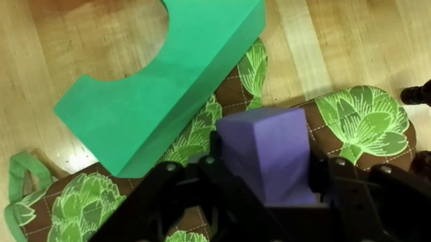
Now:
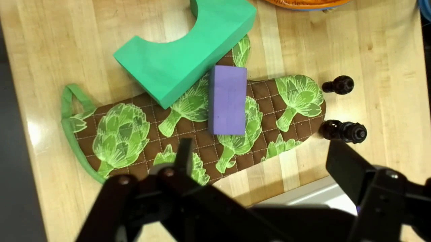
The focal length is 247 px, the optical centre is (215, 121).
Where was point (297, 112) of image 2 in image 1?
[364, 152]
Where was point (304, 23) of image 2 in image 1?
[354, 1]
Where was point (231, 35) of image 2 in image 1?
[227, 46]
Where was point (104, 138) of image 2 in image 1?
[63, 228]
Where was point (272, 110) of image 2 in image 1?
hidden
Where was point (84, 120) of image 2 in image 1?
[31, 207]
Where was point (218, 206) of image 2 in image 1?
on the gripper
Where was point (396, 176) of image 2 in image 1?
on the gripper
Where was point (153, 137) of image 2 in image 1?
hidden
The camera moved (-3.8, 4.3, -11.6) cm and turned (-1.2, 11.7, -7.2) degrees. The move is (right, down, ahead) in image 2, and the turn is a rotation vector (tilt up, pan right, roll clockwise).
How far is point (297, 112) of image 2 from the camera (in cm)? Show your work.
In image 1: (364, 152)
Lens distortion: small
Without the rotation = (364, 152) rotated by (1.2, -11.7, 7.2) degrees = (298, 158)
Parallax in y = 158 - 112 = 46 px
Pixels from centre = 158 - 121 = 37 px
Depth = (focal length × move down - pixels from centre × move ahead) / parallax = (247 × 4.3 - 37 × (-11.6)) / 46 = (1062.1 - (-429.2)) / 46 = 1491.3 / 46 = 32.4 cm
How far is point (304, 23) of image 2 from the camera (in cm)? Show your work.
In image 1: (354, 1)
Lens distortion: small
Without the rotation = (354, 1) rotated by (1.2, -11.7, 7.2) degrees = (307, 20)
Parallax in x = 307 - 304 = 3 px, too small to triangulate
Depth by eye ≈ 35.9 cm
